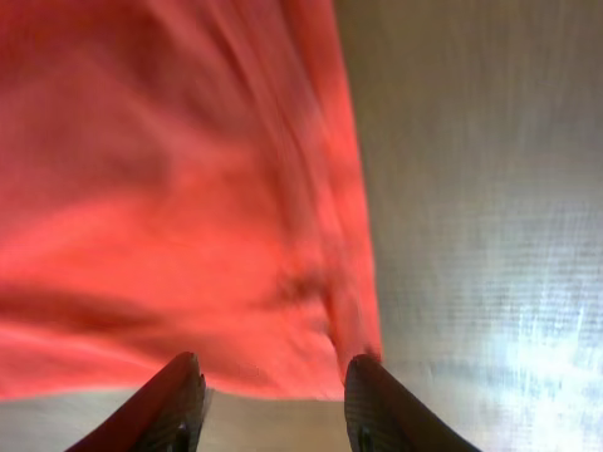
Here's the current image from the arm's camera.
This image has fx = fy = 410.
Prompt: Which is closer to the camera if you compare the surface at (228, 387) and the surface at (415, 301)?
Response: the surface at (415, 301)

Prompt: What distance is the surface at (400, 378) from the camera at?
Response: 147 mm

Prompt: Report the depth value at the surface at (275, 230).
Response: 130 mm

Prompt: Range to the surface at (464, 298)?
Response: 131 mm

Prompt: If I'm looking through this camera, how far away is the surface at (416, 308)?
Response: 135 mm

